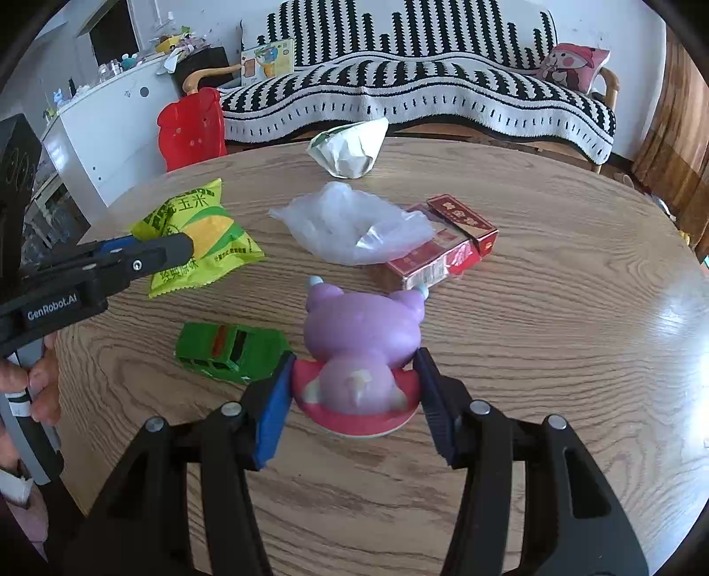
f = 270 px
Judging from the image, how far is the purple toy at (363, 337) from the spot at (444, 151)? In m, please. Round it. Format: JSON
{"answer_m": 0.29}
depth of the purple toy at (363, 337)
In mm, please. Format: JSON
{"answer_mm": 104}
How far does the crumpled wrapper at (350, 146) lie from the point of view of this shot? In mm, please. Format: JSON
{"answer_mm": 225}
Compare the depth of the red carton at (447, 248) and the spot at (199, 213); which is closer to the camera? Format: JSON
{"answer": "spot at (199, 213)"}
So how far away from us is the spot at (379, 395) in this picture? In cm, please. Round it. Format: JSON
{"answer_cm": 9}
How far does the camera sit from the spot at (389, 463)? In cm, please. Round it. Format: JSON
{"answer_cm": 12}
